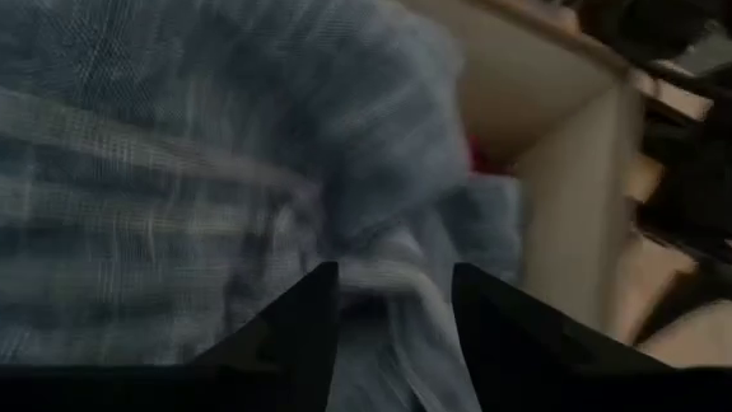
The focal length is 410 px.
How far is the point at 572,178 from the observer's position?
23.1cm

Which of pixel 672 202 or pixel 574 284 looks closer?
pixel 574 284

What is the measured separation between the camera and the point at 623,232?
184 mm

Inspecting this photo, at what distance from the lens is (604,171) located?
208 millimetres

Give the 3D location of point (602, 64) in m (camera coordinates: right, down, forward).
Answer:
(0.124, -0.074, 0.216)

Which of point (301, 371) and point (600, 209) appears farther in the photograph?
point (600, 209)

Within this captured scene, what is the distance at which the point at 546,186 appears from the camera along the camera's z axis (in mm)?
251

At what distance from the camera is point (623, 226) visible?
18.5 centimetres

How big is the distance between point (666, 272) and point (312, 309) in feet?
1.54

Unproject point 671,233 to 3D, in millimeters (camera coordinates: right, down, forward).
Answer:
(207, 19, 279)

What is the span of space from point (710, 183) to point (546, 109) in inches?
4.77

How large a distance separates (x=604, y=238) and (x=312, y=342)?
6.67 inches

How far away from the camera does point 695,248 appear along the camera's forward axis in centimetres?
27.8

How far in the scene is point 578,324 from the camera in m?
0.07

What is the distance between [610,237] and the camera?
0.620 feet

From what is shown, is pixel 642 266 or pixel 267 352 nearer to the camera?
pixel 267 352

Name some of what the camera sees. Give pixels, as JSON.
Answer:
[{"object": "striped cloth", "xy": [181, 168]}]

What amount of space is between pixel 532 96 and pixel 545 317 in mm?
206
